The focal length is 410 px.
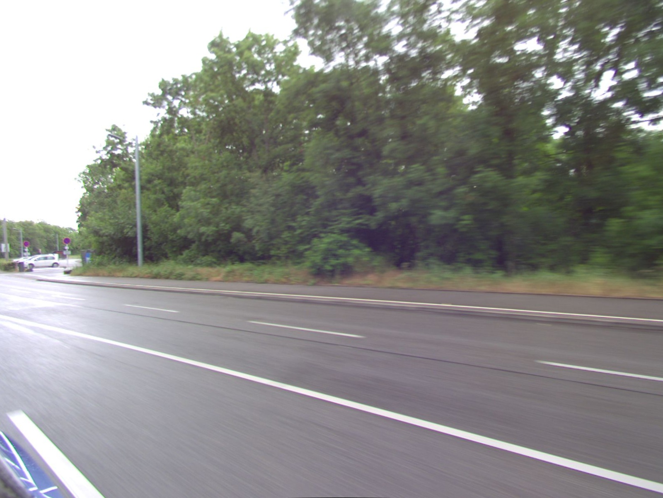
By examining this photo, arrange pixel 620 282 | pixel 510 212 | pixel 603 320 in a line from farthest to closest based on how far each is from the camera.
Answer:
pixel 510 212, pixel 620 282, pixel 603 320

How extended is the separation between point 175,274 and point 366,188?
37.7ft

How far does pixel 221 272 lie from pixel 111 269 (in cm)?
1153

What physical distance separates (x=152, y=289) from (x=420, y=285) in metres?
12.5

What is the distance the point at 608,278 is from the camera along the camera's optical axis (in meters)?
11.6

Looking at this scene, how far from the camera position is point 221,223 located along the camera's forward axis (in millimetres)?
22786

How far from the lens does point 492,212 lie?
1648 cm

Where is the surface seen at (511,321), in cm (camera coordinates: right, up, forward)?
(382, -150, 869)

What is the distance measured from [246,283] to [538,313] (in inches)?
511

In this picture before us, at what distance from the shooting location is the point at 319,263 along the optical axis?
53.2ft

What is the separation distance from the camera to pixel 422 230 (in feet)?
50.5

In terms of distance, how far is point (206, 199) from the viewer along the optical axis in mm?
24229

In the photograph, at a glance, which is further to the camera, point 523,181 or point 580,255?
point 580,255

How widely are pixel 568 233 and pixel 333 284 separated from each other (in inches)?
348

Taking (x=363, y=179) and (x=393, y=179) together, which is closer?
(x=393, y=179)

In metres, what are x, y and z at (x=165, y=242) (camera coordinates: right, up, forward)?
(-10.74, 0.39, 27.02)

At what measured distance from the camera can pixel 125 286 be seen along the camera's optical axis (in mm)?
20994

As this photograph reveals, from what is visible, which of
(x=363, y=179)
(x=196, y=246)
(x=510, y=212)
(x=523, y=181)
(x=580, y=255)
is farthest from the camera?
(x=196, y=246)

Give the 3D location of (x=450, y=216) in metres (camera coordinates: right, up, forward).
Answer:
(4.07, 1.07, 14.00)

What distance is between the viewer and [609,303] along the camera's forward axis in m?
9.51

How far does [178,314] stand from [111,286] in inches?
530

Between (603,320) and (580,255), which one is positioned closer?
(603,320)

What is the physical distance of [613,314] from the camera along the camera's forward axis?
27.3 feet
